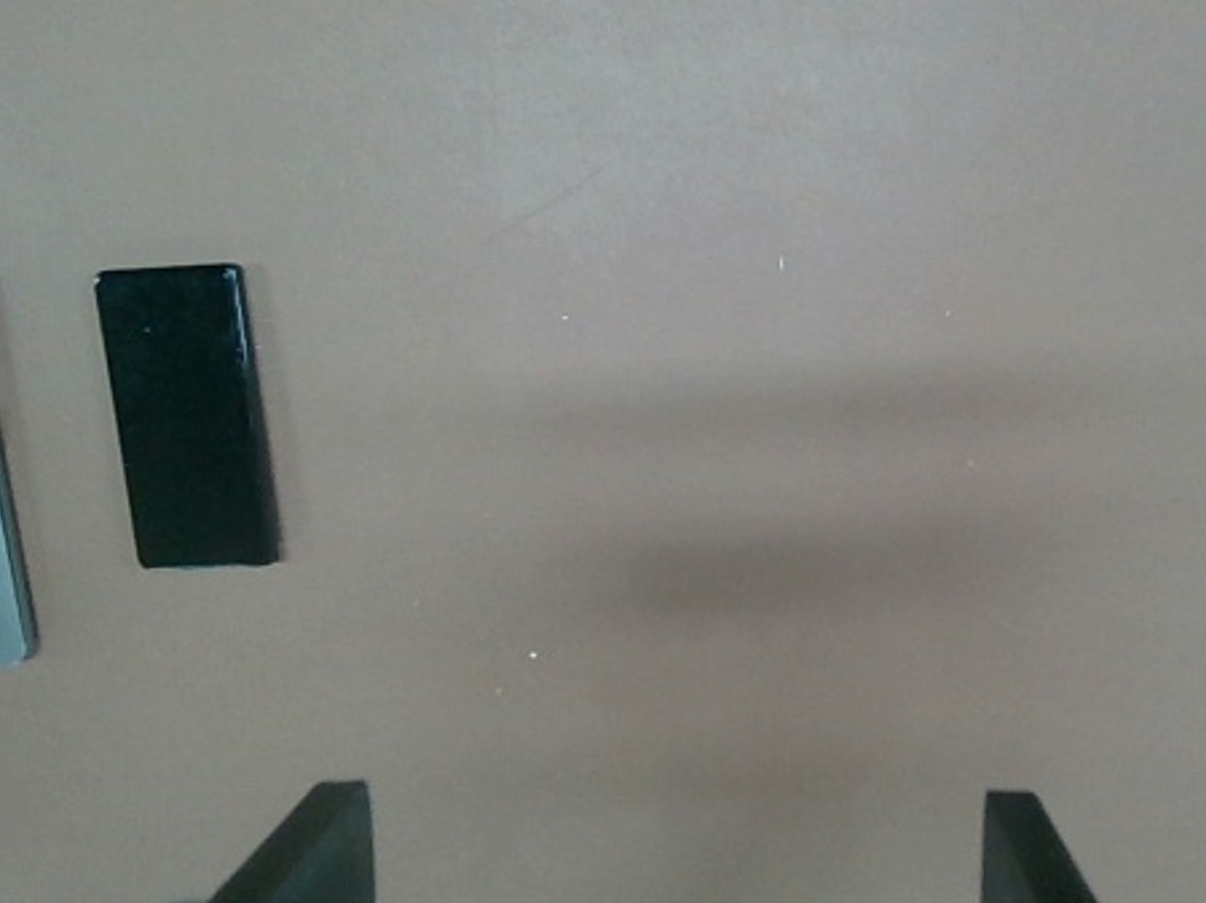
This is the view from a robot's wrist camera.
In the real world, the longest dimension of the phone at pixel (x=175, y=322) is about 15.7 centimetres.
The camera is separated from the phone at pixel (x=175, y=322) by 52.6 centimetres.
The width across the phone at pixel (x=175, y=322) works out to 7.5 centimetres.
